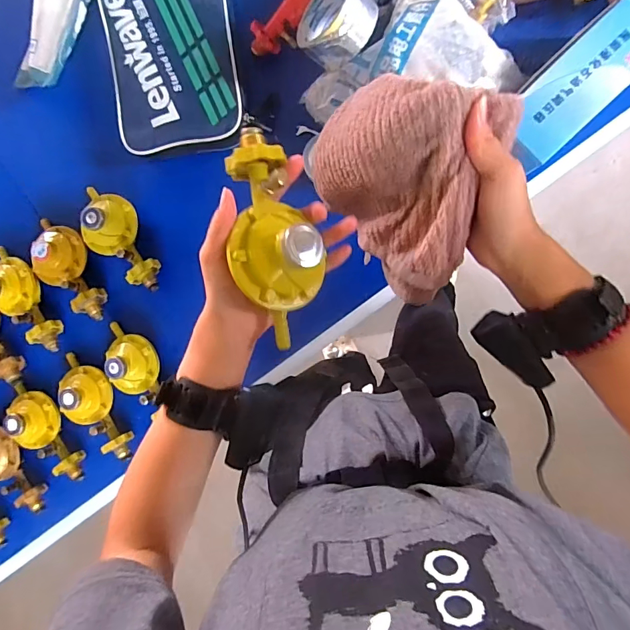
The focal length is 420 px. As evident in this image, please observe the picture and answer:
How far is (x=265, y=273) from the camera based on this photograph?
30.9 centimetres

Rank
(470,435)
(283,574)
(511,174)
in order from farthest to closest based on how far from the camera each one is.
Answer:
(470,435), (511,174), (283,574)

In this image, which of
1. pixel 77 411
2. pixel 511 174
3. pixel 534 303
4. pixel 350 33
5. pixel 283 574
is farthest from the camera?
pixel 77 411

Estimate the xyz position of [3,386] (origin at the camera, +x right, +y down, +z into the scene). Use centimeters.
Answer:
(-47.8, 11.0, 63.5)

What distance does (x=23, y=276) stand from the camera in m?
0.60

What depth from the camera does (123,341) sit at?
1.959 feet

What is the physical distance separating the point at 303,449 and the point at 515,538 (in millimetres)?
244

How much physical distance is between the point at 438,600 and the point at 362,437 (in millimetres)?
213

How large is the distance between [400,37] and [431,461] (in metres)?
0.45

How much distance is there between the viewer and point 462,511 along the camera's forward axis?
0.25 meters

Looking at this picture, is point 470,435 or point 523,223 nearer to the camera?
point 523,223

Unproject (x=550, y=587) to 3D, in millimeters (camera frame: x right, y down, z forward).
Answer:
(108, 126, 195)

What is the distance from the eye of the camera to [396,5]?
0.51 metres

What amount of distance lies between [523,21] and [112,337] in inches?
27.89

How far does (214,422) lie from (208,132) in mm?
401

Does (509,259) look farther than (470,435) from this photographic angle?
No

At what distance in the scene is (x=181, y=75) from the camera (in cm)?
55.9

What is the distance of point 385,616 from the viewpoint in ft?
0.65

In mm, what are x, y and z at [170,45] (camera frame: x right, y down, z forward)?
(-191, -354, 561)

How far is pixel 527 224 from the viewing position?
307 mm

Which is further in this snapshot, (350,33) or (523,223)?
(350,33)

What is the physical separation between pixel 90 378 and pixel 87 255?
0.18 metres

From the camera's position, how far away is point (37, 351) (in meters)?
0.63
